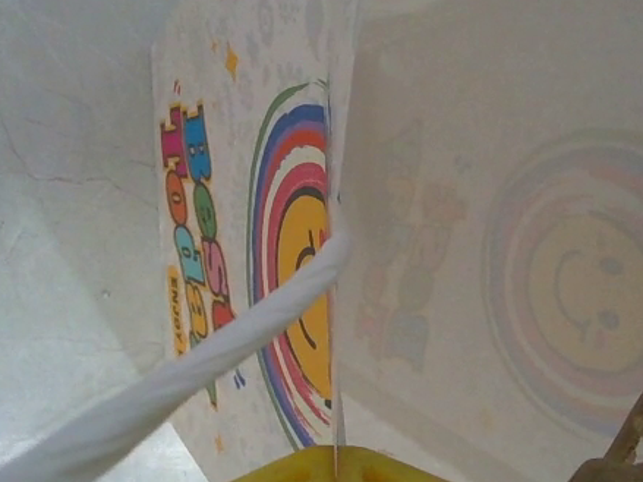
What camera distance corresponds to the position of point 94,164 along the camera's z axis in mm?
300

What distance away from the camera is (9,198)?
282 millimetres

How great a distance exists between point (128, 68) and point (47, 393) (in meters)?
0.175

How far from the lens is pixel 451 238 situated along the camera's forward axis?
0.895 ft

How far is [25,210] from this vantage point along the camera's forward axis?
11.25 inches

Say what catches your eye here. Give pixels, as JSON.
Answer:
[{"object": "white handle", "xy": [134, 413]}]

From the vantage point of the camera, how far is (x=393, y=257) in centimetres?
29.9

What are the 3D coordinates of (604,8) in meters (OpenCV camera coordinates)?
(0.108, -0.089, 0.220)

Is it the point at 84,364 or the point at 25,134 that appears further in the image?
the point at 84,364

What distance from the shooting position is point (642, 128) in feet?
0.680

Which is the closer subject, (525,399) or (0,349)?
(525,399)

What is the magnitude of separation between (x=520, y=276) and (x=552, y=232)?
2.4cm

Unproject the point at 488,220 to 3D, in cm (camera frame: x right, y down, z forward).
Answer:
(7.5, -0.9, 25.8)

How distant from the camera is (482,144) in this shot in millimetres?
262

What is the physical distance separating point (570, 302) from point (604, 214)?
0.121 feet

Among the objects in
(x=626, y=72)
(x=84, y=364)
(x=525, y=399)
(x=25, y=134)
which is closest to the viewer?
(x=626, y=72)

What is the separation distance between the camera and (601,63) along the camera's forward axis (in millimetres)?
221

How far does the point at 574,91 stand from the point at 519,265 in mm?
74
